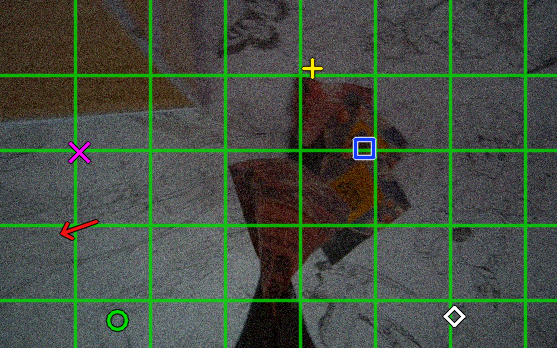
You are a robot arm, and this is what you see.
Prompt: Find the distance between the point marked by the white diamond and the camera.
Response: 7.7 inches.

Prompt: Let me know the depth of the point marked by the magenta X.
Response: 6.8 inches.

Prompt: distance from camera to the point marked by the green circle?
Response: 6.8 inches.

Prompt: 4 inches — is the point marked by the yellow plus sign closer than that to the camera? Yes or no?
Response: No.

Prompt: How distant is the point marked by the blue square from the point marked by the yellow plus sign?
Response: 3.4 inches.

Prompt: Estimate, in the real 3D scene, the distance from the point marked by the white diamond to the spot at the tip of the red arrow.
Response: 14.8 inches.

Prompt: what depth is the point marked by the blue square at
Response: 7.1 inches.

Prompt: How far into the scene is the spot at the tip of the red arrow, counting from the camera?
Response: 6.7 inches.

